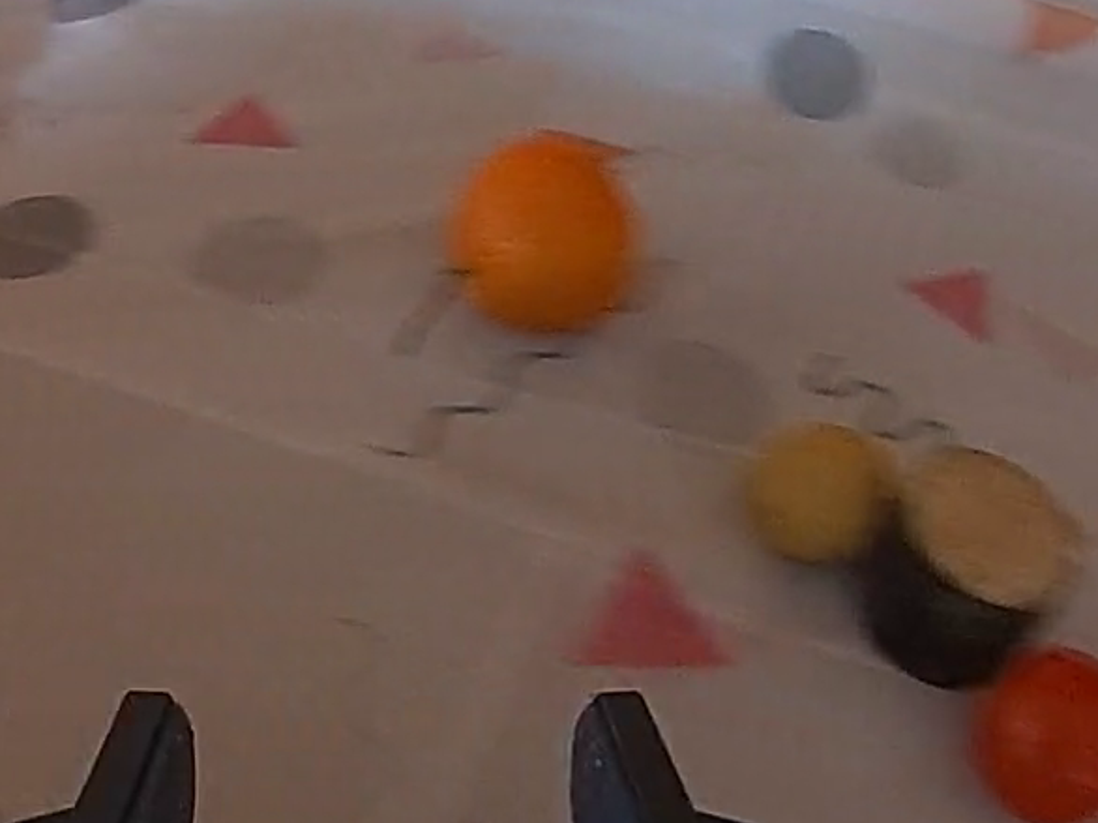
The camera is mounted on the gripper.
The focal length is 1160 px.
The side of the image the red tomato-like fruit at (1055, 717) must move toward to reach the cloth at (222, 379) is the left.
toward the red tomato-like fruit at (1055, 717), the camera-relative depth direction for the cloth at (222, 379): closer
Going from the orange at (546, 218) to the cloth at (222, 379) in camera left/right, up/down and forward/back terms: 6.4 centimetres left, 3.1 centimetres down and 1.1 centimetres forward.
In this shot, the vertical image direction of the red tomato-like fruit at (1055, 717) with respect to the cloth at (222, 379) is down.
